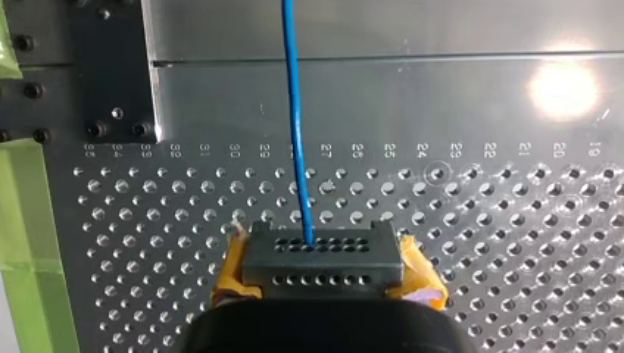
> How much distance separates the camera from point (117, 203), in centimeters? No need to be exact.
31
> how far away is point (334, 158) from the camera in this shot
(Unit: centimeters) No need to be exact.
28
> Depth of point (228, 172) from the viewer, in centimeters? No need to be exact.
29
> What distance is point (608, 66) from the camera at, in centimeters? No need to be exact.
25
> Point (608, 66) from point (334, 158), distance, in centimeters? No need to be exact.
16
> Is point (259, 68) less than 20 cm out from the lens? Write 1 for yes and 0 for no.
0
